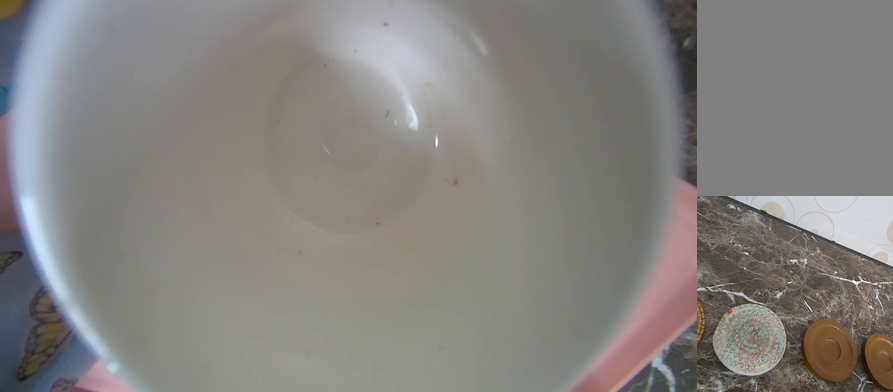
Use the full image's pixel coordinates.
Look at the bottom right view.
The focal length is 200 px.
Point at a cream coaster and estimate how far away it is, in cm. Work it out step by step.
Location: (750, 339)
Edge pixels: (717, 324), (783, 354)
Apparent size = √((783 − 717)² + (354 − 324)²) = 72 px
Actual size ≈ 10.3 cm
Distance from the camera = focal length × actual size ÷ apparent size = 200 × 10.3 ÷ 72 = 28.6 cm
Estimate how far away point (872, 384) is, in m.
0.38
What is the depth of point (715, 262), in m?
0.33
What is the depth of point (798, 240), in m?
0.45
